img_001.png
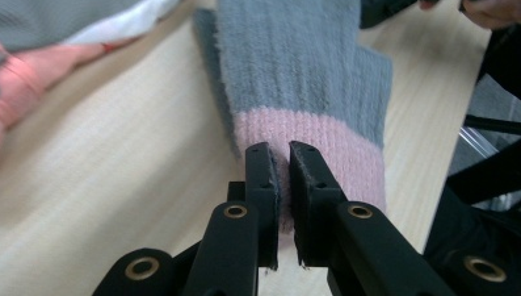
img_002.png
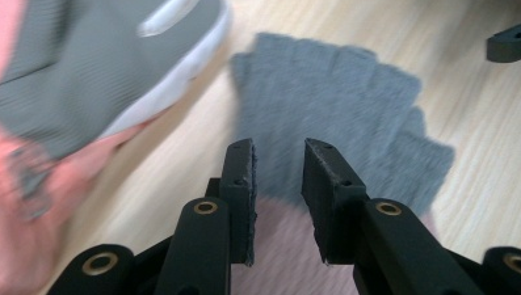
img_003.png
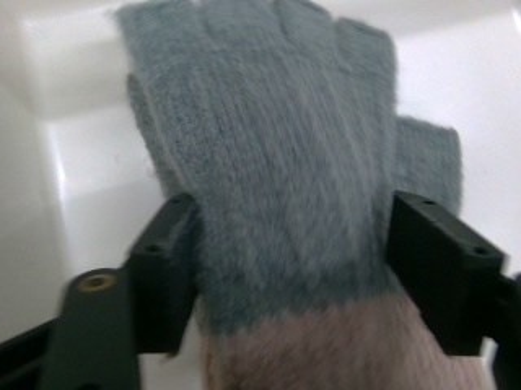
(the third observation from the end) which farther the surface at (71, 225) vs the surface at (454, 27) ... the surface at (454, 27)
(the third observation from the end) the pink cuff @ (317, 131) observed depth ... 5.2 in
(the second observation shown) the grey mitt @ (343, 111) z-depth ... 5.7 in
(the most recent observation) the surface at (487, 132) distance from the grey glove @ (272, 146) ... 4.1 in
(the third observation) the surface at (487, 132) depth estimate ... 5.6 in
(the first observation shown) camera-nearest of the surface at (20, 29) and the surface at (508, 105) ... the surface at (20, 29)
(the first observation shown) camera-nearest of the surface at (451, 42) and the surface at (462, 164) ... the surface at (451, 42)
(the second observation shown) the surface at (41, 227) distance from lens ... 4.8 in
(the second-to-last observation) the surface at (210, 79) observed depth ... 6.8 in
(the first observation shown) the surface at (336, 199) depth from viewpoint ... 3.0 in
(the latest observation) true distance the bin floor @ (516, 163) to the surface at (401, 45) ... 2.7 in
